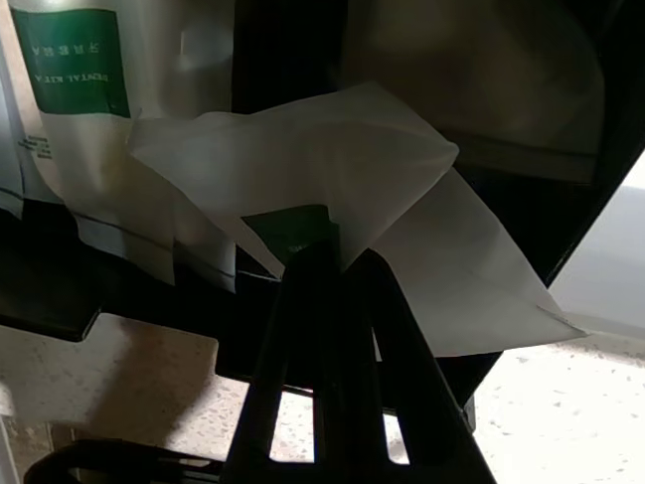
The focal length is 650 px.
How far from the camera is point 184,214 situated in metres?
0.194

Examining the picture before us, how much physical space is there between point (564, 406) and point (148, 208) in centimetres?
19.1

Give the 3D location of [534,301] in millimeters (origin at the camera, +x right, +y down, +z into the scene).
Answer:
(48, 14, 150)

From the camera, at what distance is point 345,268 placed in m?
0.130

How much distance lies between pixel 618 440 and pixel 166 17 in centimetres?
25.2

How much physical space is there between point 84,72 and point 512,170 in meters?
0.114

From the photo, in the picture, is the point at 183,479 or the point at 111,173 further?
the point at 183,479

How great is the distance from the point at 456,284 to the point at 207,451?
221 millimetres

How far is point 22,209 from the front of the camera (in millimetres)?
216

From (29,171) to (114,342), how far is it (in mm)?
98

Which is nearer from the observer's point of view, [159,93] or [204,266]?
[159,93]

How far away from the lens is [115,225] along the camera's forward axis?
20.6 cm

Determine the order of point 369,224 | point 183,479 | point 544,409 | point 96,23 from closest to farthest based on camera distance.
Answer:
point 369,224
point 96,23
point 544,409
point 183,479

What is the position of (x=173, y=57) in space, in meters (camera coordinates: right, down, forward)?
(-0.038, -0.046, 0.162)

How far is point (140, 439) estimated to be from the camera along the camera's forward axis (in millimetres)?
323

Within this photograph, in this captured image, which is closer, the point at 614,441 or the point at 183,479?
the point at 614,441

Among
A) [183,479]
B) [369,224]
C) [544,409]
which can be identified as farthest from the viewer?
[183,479]

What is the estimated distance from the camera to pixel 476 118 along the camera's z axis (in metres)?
0.169

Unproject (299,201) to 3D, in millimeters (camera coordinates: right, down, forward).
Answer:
(-5, -8, 135)

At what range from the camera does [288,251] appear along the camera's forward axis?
13.9cm

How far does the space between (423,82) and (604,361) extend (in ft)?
0.495

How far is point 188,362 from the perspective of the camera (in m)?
0.281

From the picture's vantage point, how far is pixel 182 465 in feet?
1.404
